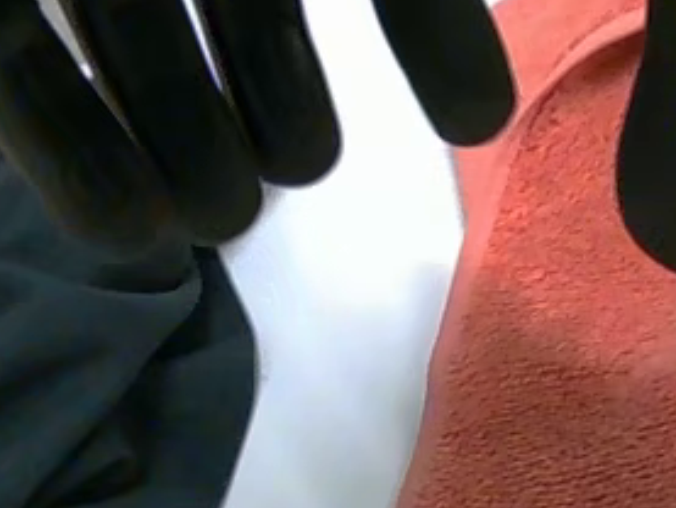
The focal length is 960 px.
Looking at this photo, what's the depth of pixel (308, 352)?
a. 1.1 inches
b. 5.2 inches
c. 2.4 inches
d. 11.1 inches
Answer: d. 11.1 inches
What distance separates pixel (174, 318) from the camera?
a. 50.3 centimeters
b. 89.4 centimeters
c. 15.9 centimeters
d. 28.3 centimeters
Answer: d. 28.3 centimeters
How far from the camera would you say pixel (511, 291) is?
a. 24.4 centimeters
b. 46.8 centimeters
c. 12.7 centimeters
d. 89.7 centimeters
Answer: a. 24.4 centimeters
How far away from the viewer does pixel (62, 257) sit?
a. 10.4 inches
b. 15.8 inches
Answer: a. 10.4 inches
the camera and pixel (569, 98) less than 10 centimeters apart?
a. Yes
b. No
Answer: b. No
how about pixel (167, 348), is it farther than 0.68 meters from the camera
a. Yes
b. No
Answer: b. No
